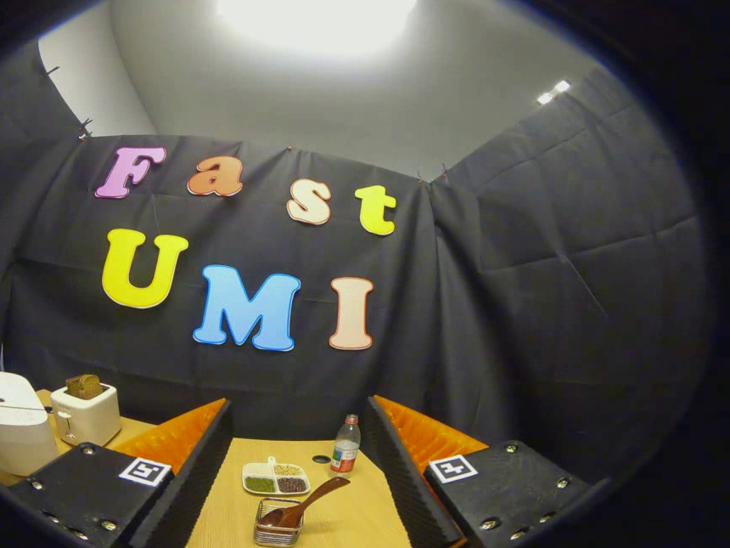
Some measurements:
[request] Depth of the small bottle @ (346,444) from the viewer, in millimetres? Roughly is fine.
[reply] 524 millimetres
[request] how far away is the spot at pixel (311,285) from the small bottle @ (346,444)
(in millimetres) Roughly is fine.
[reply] 635 millimetres
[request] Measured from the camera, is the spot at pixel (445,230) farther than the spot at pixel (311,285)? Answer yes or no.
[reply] yes
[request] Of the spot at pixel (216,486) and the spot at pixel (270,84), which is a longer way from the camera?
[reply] the spot at pixel (270,84)
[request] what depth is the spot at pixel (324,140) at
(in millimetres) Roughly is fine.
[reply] 2442 millimetres
